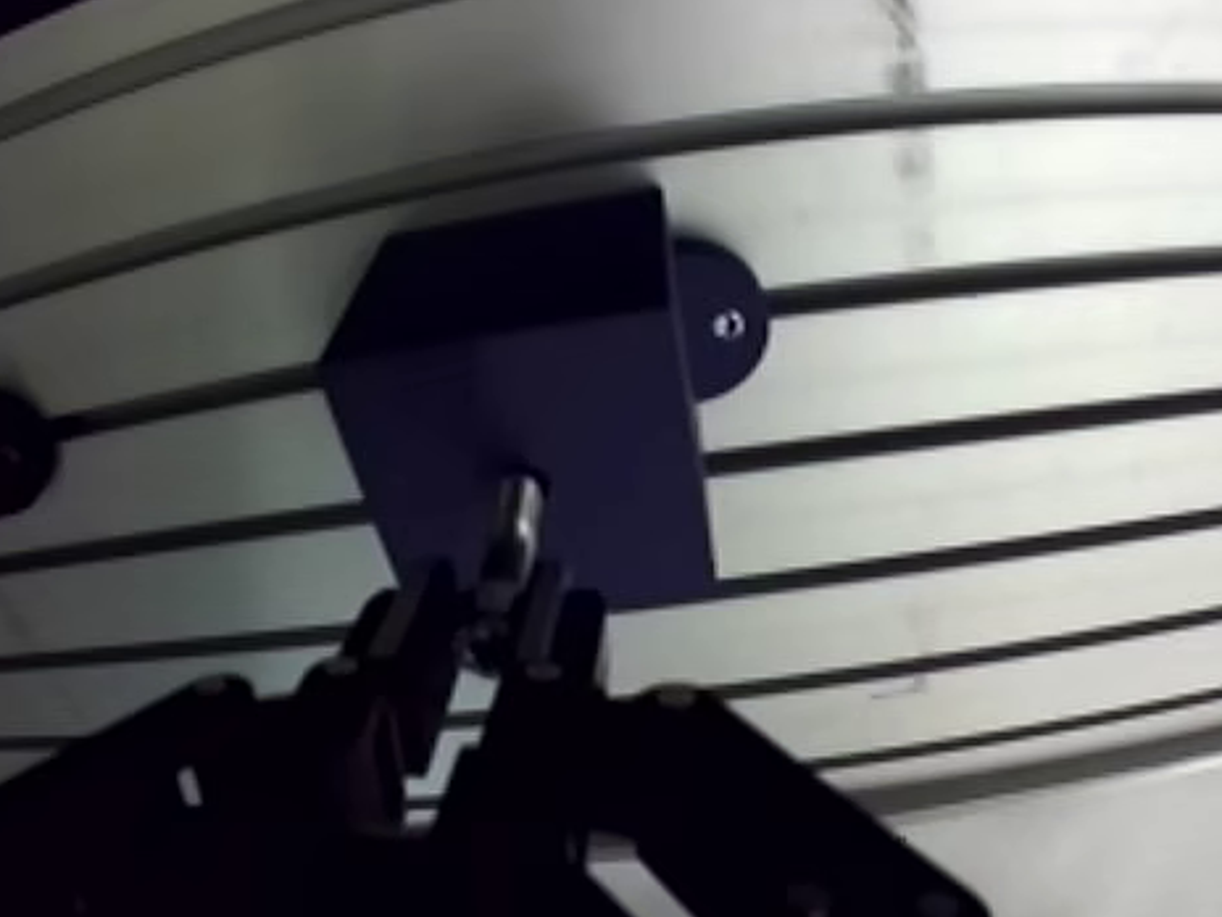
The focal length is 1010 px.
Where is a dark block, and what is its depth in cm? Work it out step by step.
Position in the image: (501, 370)
Edge pixels: (347, 441), (688, 391)
Span in the image = sqrt((688 - 347)^2 + (441 - 391)^2) = 345 px
True span: about 7.3 cm
Depth = focal length * true span / span in the image = 1010 * 7.3 / 345 = 21.4 cm
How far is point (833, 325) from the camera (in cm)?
27.4
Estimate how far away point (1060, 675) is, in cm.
36.4
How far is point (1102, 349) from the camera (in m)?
0.278
